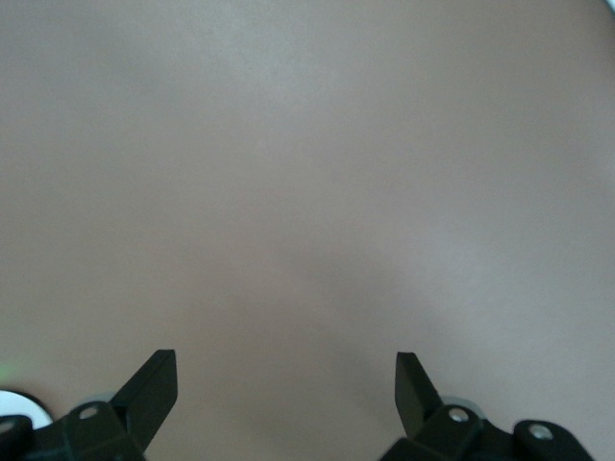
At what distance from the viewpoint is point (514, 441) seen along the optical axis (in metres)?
0.098

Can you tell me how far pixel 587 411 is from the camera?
1.852ft

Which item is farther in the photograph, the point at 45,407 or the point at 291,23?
the point at 45,407

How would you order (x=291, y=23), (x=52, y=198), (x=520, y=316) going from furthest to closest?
(x=520, y=316) → (x=52, y=198) → (x=291, y=23)

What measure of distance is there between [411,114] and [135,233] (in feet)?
1.274

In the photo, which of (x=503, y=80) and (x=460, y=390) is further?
(x=460, y=390)

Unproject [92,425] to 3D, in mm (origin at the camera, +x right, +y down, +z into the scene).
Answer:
(-59, 52, 100)

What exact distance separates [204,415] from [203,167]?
359 mm

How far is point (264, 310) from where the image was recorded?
512mm

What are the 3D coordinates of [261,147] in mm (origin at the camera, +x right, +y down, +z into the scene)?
(-61, -109, 468)

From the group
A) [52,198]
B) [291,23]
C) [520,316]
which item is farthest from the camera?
[520,316]

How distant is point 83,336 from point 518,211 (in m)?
0.625

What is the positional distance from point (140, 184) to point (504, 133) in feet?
1.558

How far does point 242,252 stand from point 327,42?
0.921ft

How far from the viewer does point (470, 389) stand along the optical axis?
54.7 cm

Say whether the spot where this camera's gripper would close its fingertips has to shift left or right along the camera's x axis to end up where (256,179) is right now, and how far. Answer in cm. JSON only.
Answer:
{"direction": "left", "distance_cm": 5.9}

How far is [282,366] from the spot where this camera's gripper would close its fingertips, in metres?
0.388

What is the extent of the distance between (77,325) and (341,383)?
1.249 ft

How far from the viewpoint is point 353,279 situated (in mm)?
507

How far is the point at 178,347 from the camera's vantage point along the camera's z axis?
0.520m

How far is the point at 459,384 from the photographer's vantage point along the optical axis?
54.4 cm

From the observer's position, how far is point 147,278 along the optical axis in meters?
0.500

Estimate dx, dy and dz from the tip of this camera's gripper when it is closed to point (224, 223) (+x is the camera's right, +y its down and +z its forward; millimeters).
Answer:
(-102, -77, 322)

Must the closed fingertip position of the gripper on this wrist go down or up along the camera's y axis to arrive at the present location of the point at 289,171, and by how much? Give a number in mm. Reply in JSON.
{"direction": "up", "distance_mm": 143}

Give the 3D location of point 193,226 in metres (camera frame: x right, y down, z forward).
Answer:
(-0.153, -0.011, 0.486)

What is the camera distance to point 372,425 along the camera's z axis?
552mm
